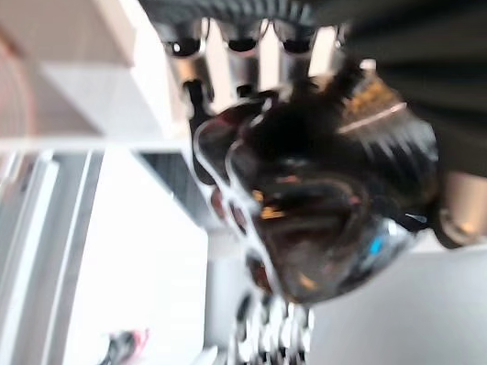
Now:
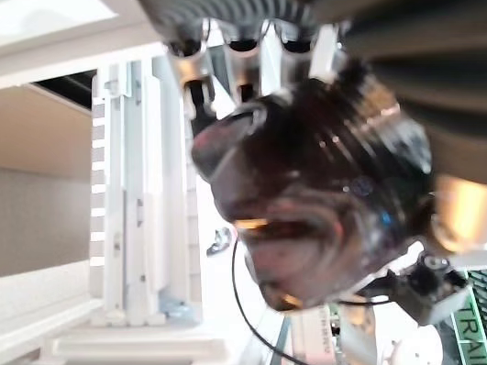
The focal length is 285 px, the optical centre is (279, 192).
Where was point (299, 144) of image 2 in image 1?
moved
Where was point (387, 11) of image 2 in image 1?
on the gripper
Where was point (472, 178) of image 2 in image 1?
on the gripper
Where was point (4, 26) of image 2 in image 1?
out of view
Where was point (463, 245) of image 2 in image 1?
on the gripper
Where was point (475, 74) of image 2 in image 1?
on the gripper
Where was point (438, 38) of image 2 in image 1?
on the gripper
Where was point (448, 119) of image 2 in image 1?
on the gripper
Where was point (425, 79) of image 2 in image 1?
on the gripper
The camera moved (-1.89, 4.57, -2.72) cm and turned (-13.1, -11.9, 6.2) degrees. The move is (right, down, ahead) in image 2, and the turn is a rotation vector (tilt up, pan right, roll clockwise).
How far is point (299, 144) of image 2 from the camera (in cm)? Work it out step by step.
In image 1: it moved, so can't triangulate
Depth ≈ 8.6 cm
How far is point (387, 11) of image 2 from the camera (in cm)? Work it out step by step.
In image 1: it moves with the camera, so can't triangulate
Depth ≈ 5.0 cm
